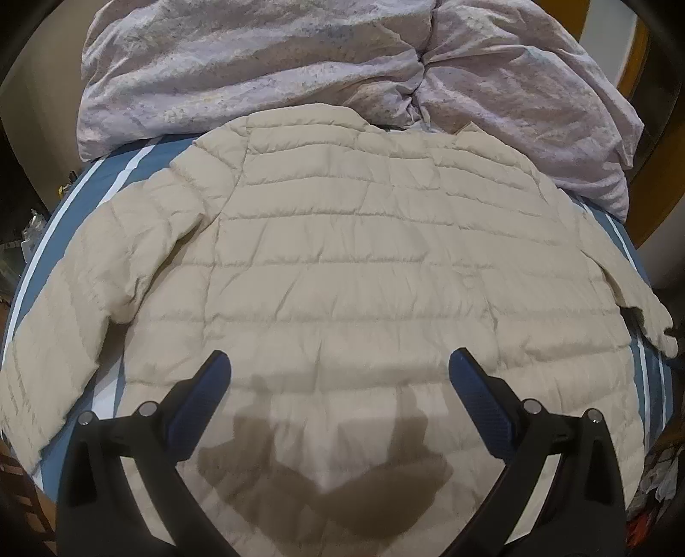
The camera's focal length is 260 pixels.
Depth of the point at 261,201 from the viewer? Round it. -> The depth is 21 cm.
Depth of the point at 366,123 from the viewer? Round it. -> The depth is 28 cm.
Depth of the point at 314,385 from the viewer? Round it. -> The depth is 14 cm.
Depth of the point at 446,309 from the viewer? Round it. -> The depth is 17 cm.
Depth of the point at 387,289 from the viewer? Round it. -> The depth is 17 cm.
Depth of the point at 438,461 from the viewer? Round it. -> The depth is 12 cm.
